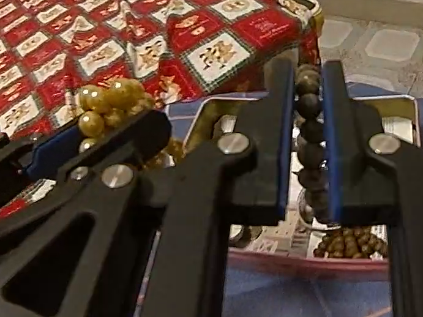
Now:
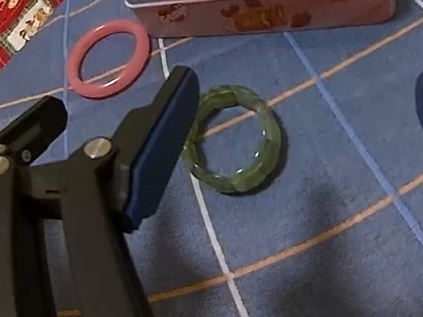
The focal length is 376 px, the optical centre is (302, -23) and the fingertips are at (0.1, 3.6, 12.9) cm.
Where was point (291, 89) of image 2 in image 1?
out of view
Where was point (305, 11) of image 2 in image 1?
[331, 272]
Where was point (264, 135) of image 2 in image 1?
out of view
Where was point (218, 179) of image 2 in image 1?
out of view
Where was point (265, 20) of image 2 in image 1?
[293, 271]
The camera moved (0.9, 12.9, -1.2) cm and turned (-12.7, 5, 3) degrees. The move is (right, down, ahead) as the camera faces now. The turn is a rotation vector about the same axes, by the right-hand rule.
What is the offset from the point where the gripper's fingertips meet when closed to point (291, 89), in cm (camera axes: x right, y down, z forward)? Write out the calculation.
Match in image 1: out of view, so can't triangulate
Depth by eye ≈ 22.3 cm
Right of the camera ≈ -0.7 cm
Down from the camera ≈ 6.9 cm
From the fingertips = (right, down, depth) − fingertips = (-0.7, 6.9, 22.3) − (0.1, 3.6, 12.9) = (-0.8, 3.3, 9.4) cm
If I closed now, would that point be between the fingertips? no
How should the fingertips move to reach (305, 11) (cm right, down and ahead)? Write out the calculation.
Match in image 1: (331, 272)
Lens distortion: too large to triangulate
Depth by eye ≈ 24.9 cm
Right of the camera = (x − centre x) × depth ÷ focal length = (305 − 302) × 24.9 ÷ 376 = 0.2 cm
Down from the camera = (y − centre y) × depth ÷ focal length = (11 − (-23)) × 24.9 ÷ 376 = 2.3 cm
From the fingertips = (right, down, depth) − fingertips = (0.2, 2.3, 24.9) − (0.1, 3.6, 12.9) = (0.1, -1.3, 12.0) cm
If I closed now, would that point be between the fingertips? no
